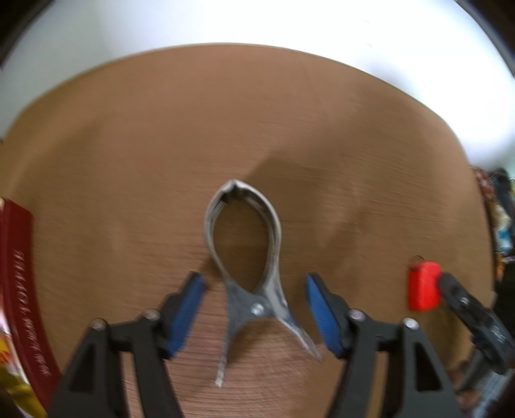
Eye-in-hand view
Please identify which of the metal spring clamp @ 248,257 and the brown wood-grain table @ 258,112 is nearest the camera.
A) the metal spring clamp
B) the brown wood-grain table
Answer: A
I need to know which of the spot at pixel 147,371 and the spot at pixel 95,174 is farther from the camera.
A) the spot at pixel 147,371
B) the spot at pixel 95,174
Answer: B
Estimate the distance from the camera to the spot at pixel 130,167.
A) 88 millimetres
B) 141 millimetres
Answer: B
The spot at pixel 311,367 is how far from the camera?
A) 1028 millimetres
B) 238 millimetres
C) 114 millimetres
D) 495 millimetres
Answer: C
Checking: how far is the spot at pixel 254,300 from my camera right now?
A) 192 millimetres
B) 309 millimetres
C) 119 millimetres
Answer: C
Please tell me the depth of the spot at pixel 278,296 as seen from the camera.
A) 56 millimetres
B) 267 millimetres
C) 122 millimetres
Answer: C
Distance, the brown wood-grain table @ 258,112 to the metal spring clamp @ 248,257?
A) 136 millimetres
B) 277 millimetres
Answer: A
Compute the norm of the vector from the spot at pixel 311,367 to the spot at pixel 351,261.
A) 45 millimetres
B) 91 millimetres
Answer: B
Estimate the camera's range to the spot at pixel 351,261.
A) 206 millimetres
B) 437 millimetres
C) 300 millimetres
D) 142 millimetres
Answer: D
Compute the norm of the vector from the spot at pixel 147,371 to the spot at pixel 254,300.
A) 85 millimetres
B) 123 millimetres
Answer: A
